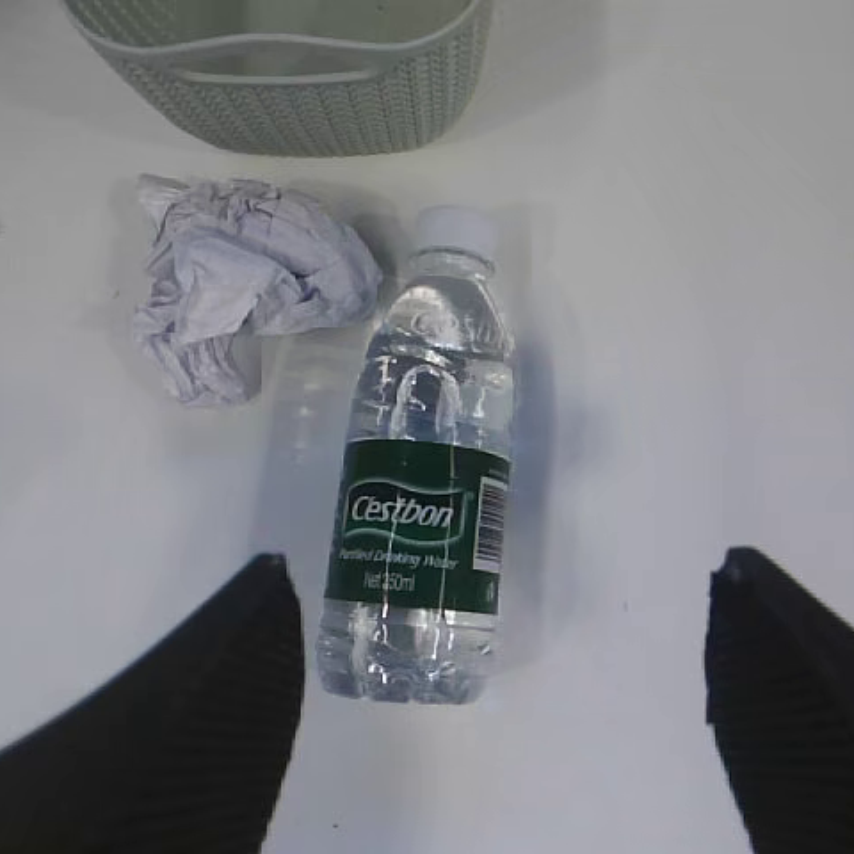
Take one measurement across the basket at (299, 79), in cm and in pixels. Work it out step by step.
Real size ≈ 12.6 cm
Opposite edges: (125, 78), (477, 78)
Size in pixels = 477 - 125 = 352 px
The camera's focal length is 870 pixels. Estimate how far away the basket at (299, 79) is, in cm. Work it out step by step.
Depth = focal length × real size / size in pixels = 870 × 12.6 / 352 = 31.1 cm
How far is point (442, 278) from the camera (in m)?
0.32
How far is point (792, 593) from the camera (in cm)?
10.2
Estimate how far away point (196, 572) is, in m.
0.34
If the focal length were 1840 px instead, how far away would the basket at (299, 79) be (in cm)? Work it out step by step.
Depth = focal length × real size / size in pixels = 1840 × 12.6 / 352 = 65.9 cm
